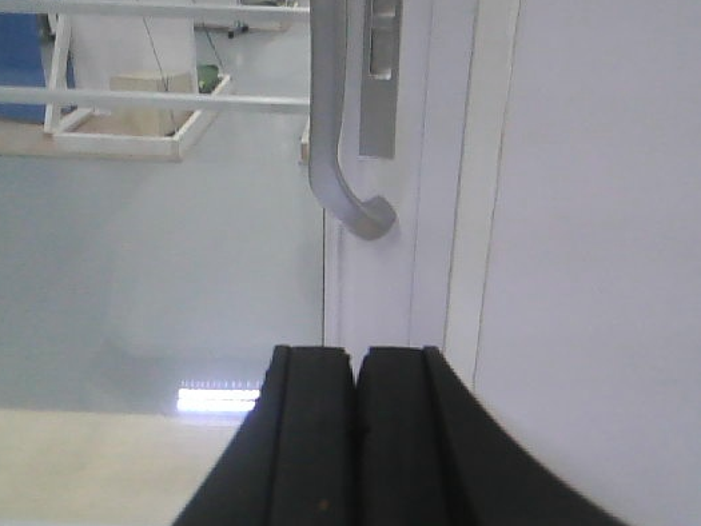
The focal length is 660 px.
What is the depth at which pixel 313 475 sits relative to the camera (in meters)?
0.085

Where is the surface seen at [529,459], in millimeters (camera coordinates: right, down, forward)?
(23, 25, 87)

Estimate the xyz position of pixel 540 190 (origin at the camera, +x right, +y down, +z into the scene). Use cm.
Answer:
(15.3, -5.9, 52.8)

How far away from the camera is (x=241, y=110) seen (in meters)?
0.502

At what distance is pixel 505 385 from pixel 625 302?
0.427 feet

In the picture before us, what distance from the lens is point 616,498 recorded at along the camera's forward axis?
67.2cm

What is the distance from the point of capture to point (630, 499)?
67.1cm

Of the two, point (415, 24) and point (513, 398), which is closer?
point (415, 24)

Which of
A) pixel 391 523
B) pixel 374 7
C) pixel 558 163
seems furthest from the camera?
pixel 558 163

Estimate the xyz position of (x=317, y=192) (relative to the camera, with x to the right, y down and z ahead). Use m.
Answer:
(-0.024, -0.051, 0.470)

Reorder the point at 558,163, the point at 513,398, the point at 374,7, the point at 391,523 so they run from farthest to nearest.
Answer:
the point at 513,398 > the point at 558,163 > the point at 374,7 > the point at 391,523

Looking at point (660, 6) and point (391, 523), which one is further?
point (660, 6)

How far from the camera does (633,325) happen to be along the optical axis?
1.918ft

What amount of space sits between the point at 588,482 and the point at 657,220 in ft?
0.916

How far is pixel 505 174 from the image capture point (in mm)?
522

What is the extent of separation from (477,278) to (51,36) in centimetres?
38.5

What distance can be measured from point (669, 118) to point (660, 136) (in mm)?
15

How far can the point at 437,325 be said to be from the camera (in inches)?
22.78

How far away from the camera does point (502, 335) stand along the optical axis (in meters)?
0.593

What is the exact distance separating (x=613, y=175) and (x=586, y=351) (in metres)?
0.167

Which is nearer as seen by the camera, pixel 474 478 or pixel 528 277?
pixel 474 478

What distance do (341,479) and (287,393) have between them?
2.0 centimetres

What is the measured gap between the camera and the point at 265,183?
21.16 inches
